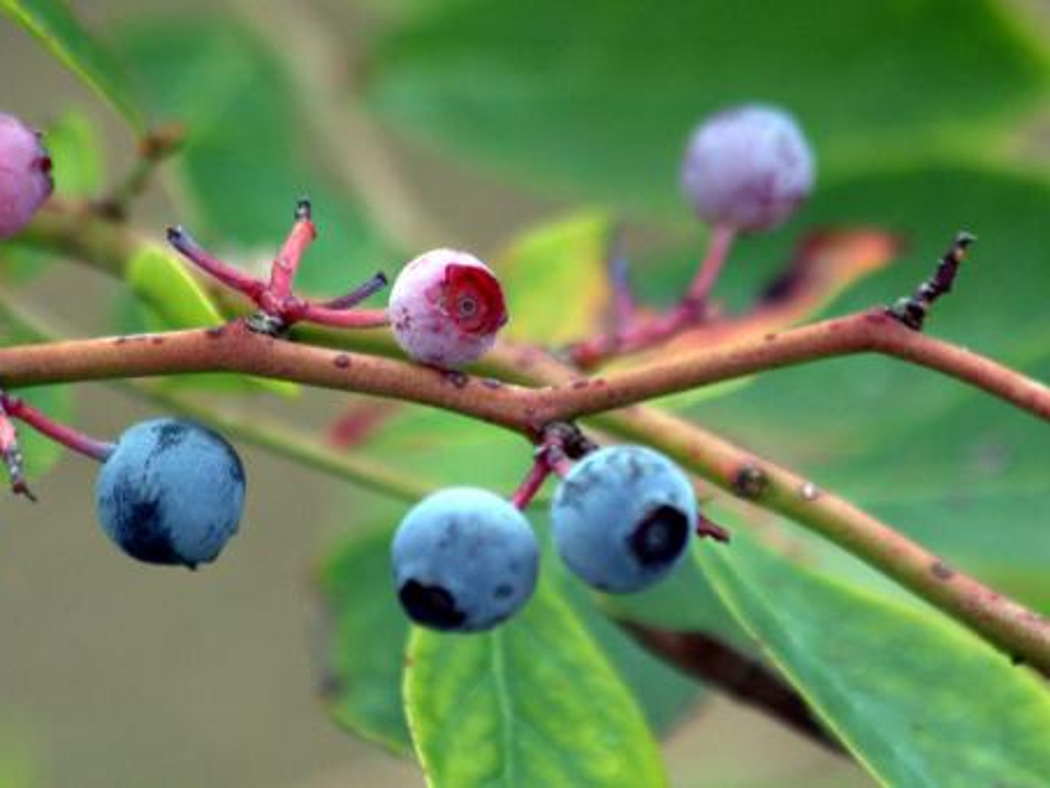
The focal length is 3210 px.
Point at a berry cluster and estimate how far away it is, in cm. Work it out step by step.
Location: (501, 545)
Edge pixels: (395, 580), (694, 497)
Apparent size = sqrt((694 - 395)**2 + (580 - 497)**2) = 310 px
Real size ~ 2.2 cm
Distance from the camera = focal length * real size / apparent size = 3210 * 2.2 / 310 = 22.8 cm
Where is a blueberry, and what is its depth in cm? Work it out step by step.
Location: (170, 492)
Edge pixels: (98, 478), (242, 506)
Apparent size = sqrt((242 - 98)**2 + (506 - 478)**2) = 147 px
Real size ~ 1.0 cm
Distance from the camera = focal length * real size / apparent size = 3210 * 1.0 / 147 = 21.8 cm
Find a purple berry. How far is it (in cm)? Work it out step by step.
Location: (464, 562)
Edge pixels: (402, 606), (525, 520)
Apparent size = sqrt((525 - 402)**2 + (606 - 520)**2) = 150 px
Real size ~ 1.0 cm
Distance from the camera = focal length * real size / apparent size = 3210 * 1.0 / 150 = 21.4 cm
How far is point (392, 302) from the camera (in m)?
0.23
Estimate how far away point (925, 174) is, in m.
0.36
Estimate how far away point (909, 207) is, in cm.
35.7
